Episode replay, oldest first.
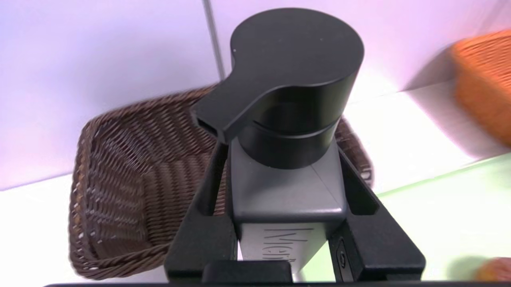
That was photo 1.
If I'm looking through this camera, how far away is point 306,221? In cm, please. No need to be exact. 11 centimetres.
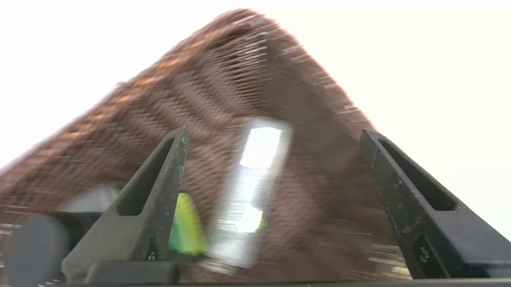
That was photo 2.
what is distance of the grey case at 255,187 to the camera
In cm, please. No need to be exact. 25 centimetres.
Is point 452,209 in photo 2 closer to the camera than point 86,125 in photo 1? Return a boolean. True
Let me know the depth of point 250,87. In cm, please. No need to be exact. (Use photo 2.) 24 centimetres.
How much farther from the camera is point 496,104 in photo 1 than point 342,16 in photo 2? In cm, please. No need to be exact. 7 centimetres.
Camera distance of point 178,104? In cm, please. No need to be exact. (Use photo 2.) 21 centimetres.
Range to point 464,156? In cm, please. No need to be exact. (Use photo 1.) 37 centimetres.
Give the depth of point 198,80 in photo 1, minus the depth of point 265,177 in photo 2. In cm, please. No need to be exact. 9 centimetres.
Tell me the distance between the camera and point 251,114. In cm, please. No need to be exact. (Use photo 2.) 27 centimetres.
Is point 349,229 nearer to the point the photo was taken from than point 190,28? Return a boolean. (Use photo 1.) True
